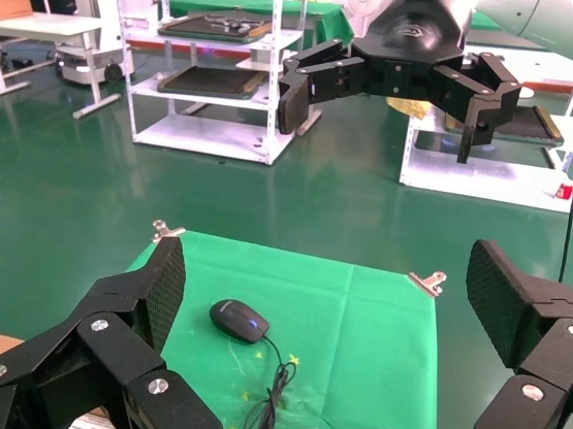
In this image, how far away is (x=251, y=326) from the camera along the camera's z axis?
702 millimetres

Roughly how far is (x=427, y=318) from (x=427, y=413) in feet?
0.603

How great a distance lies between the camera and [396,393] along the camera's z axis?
63.7 centimetres

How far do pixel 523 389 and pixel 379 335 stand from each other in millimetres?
672

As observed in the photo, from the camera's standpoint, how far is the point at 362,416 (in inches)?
23.91

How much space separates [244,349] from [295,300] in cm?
13.6

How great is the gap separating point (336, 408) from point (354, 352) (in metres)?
0.106

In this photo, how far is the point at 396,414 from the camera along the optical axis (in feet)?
2.002

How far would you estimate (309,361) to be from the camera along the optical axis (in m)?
0.681

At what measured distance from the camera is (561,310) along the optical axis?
0.368 ft

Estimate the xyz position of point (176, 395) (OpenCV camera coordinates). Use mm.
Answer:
(-21, 34, 84)

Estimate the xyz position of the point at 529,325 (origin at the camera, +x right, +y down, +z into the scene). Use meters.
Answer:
(0.065, 0.030, 0.116)

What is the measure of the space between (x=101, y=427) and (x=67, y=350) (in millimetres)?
590

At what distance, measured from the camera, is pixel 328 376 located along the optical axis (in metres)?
0.658

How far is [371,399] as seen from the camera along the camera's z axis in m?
0.628

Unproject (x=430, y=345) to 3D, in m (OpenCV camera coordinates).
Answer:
(0.232, 0.213, 0.712)

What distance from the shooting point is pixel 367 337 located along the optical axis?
2.369ft
